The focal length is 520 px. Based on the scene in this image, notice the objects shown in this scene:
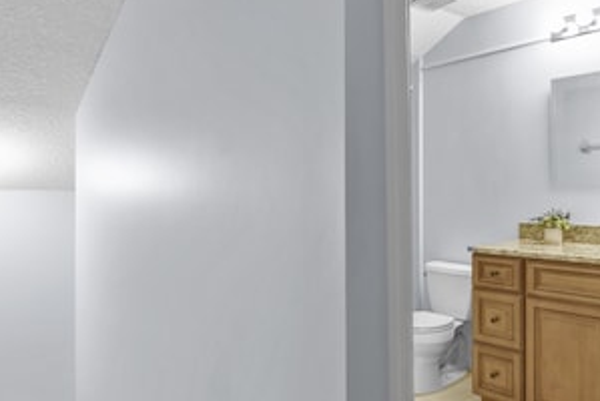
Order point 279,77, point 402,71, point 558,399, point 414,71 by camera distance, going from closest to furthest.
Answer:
point 402,71 → point 279,77 → point 558,399 → point 414,71

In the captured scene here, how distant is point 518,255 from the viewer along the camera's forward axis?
9.32 ft

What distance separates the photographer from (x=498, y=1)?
3400 mm

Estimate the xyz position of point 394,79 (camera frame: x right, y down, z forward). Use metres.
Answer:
(0.22, -0.29, 1.19)

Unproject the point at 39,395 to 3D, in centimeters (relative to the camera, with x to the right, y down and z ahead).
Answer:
(-177, 133, 361)

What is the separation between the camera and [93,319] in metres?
2.96

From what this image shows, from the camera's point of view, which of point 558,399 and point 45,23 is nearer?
point 45,23

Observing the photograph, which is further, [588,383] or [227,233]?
[588,383]

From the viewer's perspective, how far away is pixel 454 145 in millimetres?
3867

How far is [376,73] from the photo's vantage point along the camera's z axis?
120 centimetres

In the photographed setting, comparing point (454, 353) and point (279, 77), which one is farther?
point (454, 353)

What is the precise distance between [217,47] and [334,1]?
1.81 ft

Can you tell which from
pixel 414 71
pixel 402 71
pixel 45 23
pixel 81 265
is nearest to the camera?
pixel 402 71

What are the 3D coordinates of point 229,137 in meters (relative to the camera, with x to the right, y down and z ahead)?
(-0.22, -0.20, 1.62)

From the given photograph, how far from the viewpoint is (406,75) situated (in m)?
1.20

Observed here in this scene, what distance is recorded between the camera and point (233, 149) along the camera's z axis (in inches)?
63.2

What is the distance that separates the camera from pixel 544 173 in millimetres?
3312

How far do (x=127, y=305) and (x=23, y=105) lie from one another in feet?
3.91

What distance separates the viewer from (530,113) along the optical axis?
3377 millimetres

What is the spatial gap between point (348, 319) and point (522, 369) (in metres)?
2.09

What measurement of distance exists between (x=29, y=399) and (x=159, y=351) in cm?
207

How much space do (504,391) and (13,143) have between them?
124 inches

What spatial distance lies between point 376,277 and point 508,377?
2146 millimetres
